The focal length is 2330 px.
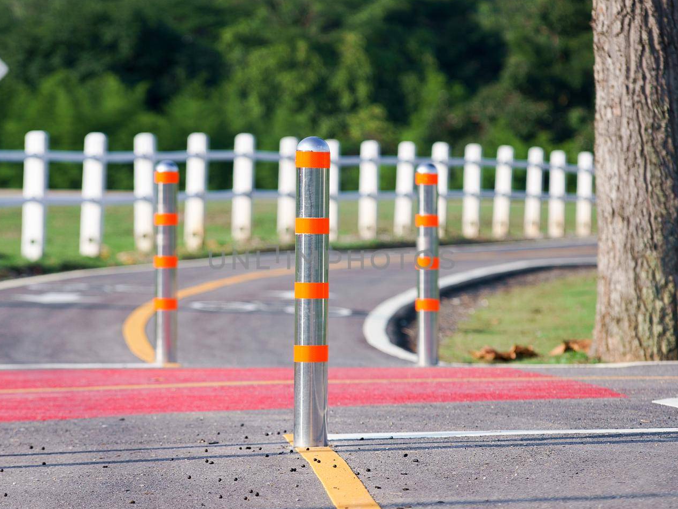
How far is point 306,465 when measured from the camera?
8655mm

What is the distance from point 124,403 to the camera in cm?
1217

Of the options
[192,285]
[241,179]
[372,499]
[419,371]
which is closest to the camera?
[372,499]

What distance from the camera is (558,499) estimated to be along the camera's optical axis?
7494 mm

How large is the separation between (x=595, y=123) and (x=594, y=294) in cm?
805

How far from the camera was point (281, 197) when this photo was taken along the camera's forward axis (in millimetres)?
34373

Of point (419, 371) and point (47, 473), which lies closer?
point (47, 473)

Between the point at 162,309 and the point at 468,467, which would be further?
the point at 162,309

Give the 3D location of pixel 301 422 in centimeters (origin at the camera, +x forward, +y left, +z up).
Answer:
(925, 15, -67)

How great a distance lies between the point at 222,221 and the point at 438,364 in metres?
29.8

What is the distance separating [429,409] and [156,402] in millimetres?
1761

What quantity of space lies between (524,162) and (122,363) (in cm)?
2758

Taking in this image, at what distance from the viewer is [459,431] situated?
982cm

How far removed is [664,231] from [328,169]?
642cm

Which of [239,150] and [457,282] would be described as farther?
[239,150]

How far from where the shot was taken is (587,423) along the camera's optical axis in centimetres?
1012

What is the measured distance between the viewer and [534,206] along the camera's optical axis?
43.0 m

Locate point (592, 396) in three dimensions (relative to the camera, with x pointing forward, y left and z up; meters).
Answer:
(11.68, -1.27, -0.71)

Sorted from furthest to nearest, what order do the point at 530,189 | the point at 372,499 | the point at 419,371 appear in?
the point at 530,189
the point at 419,371
the point at 372,499

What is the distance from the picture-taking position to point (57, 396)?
12852mm

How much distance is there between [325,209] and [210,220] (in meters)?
37.1

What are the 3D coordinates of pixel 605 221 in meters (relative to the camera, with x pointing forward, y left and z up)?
(16.02, -1.83, 0.23)

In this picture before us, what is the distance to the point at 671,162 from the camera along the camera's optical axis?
15.6m
